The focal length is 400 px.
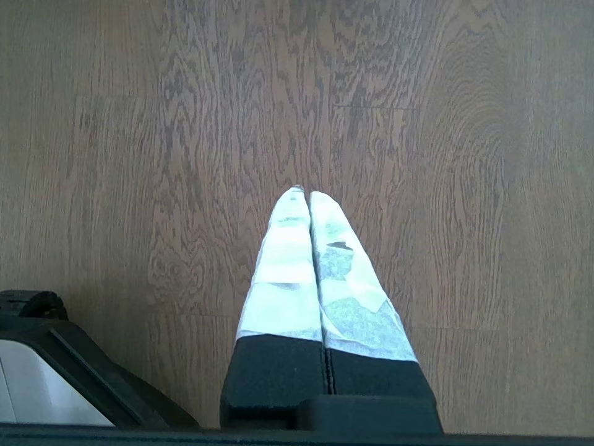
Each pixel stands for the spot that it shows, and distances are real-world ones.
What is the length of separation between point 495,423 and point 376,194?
382 millimetres

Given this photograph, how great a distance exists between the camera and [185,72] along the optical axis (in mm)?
580

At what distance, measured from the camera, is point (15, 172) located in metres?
0.564

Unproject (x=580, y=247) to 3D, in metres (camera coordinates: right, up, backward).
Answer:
(0.415, -0.036, -0.610)

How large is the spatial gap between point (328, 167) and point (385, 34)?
0.696ft

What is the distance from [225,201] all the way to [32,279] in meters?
0.310

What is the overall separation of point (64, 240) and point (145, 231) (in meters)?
0.123

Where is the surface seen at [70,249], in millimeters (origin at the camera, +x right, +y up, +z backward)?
(-335, -39, -567)

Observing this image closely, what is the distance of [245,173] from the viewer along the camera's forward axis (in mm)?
583

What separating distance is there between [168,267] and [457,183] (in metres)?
0.441

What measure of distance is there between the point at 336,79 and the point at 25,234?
51.4 cm

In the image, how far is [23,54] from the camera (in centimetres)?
56.7

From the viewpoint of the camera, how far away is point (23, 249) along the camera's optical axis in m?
0.563

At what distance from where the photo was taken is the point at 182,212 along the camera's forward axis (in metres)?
0.577

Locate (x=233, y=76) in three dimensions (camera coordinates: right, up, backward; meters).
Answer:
(-0.094, 0.216, -0.584)

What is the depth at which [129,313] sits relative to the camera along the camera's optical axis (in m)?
0.571

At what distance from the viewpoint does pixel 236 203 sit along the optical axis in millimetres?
582

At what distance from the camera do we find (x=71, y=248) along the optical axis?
0.567 metres
